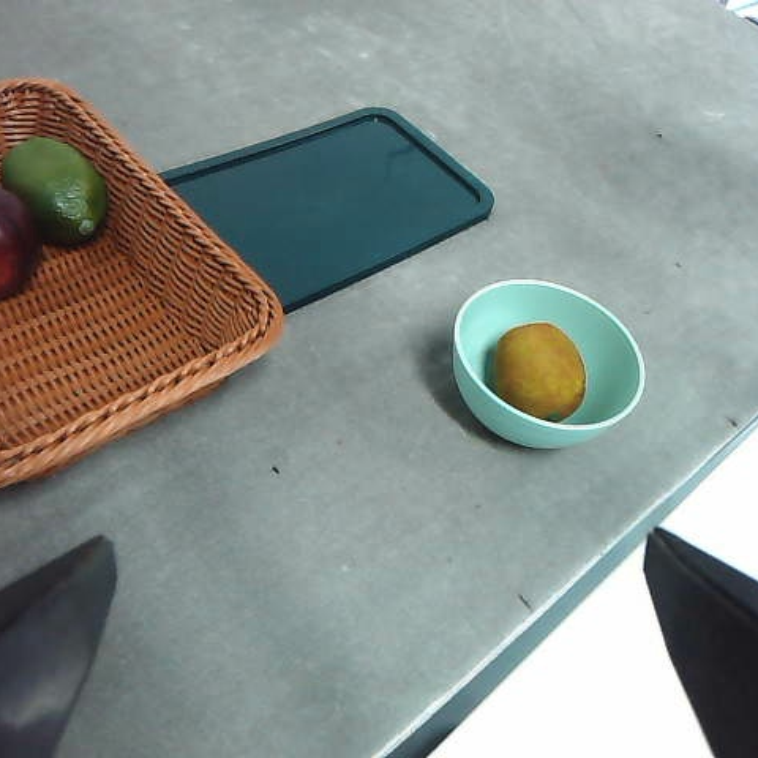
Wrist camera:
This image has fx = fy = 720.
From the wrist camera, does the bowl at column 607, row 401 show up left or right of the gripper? The answer is right.
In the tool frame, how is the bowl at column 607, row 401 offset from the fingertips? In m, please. Measured from the fingertips in the gripper's own frame, the bowl at column 607, row 401 lies 0.142 m to the right, 0.103 m down and 0.320 m forward.
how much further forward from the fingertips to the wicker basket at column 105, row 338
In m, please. 0.322 m along the approach axis.
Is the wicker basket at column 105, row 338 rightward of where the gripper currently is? No.
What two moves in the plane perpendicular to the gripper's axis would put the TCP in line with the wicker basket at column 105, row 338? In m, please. You'd move 0.174 m to the left and 0.062 m down.
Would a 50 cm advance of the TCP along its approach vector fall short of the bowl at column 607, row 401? No.
